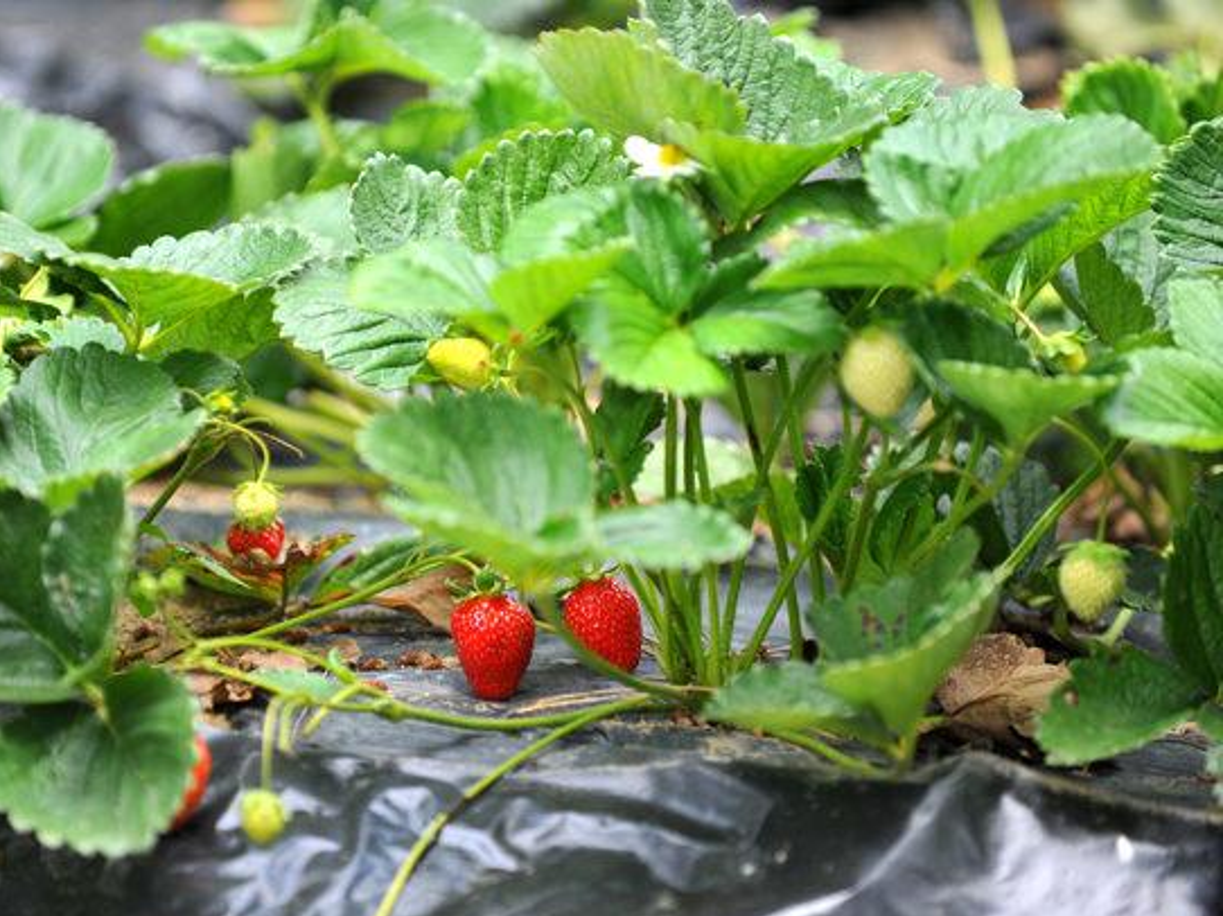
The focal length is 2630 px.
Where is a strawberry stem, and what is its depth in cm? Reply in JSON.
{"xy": [465, 804], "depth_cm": 81.4}
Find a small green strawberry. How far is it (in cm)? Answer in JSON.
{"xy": [876, 371], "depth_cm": 78.3}
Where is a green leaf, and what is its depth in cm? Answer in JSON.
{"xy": [526, 492], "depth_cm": 76.5}
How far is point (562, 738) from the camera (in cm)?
85.7
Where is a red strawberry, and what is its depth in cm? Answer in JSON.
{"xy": [493, 644], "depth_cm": 87.6}
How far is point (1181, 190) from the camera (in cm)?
89.6
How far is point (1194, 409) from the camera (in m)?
0.79
